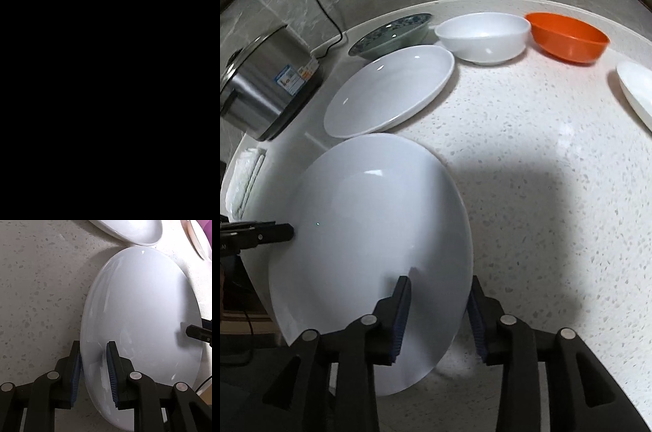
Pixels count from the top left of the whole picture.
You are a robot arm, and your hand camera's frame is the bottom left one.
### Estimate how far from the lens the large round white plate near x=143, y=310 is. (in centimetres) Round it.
In this image, the depth of the large round white plate near x=143, y=310 is roughly 17 cm.

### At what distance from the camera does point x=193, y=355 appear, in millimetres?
From the viewpoint of this photo, point x=193, y=355 is 218 mm away.

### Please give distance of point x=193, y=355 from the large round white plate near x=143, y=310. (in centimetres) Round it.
The large round white plate near x=143, y=310 lies at a distance from point x=193, y=355 of about 13 cm.

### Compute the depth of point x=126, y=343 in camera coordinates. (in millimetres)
The range from the camera to point x=126, y=343 is 157 mm.

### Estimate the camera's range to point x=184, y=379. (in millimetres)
The z-distance from the camera to point x=184, y=379 is 202 mm.

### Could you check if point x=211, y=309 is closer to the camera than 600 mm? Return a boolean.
True

